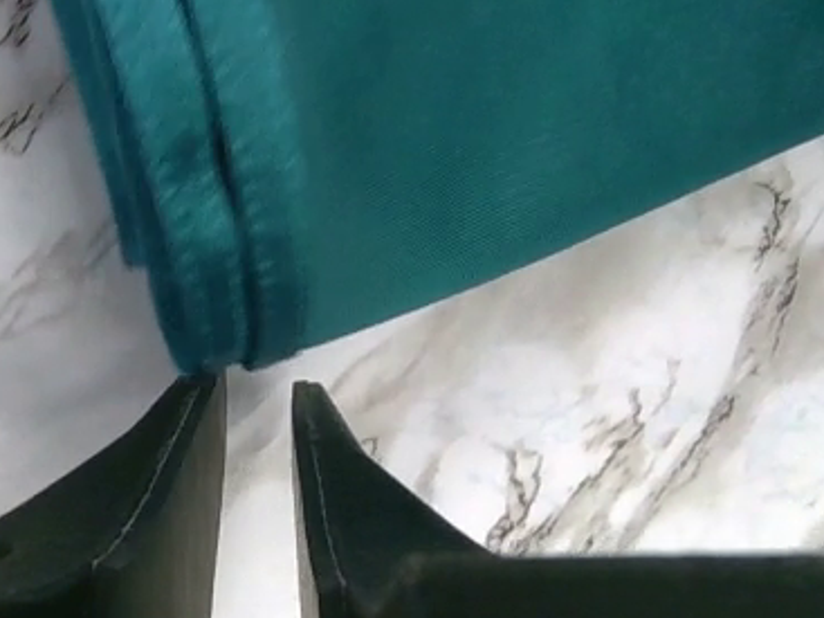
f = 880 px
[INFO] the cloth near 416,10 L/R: Right
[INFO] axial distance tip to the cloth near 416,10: 21 millimetres
